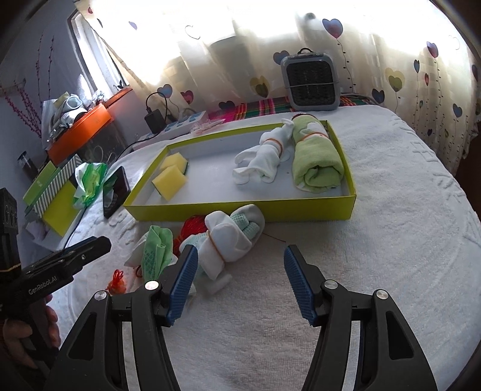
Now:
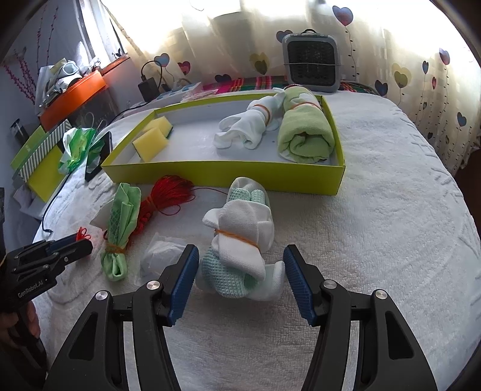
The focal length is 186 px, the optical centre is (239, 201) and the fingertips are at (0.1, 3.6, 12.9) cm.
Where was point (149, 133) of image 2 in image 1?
[168, 171]
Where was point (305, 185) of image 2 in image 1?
[322, 214]
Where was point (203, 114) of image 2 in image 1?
[215, 148]
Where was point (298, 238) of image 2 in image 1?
[320, 262]
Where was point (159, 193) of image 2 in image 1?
[189, 233]
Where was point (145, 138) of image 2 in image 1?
[165, 177]
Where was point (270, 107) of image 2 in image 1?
[281, 140]
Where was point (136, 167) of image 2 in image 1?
[162, 207]
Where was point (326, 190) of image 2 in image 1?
[341, 215]
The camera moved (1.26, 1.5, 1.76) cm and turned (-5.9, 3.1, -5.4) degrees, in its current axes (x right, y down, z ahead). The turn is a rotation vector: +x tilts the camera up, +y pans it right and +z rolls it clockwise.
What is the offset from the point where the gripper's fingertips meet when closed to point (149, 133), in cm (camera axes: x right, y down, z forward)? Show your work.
In image 1: (168, 171)
Lens distortion: too large to triangulate
Depth by eye ≈ 21.2 cm
Right of the camera ≈ -11.8 cm
Down from the camera ≈ -9.1 cm
Offset = (right, down, depth) − fingertips = (-11.8, -9.1, 21.2) − (0.1, 3.6, 12.9) = (-11.9, -12.7, 8.3) cm
Would the fingertips close on that exact spot? no
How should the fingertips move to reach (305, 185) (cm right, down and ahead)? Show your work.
In image 1: (322, 214)
Lens distortion: too large to triangulate
Depth by eye ≈ 14.1 cm
Right of the camera ≈ 5.3 cm
Down from the camera ≈ -1.3 cm
Offset = (right, down, depth) − fingertips = (5.3, -1.3, 14.1) − (0.1, 3.6, 12.9) = (5.2, -4.9, 1.2) cm
Would the fingertips close on that exact spot? no
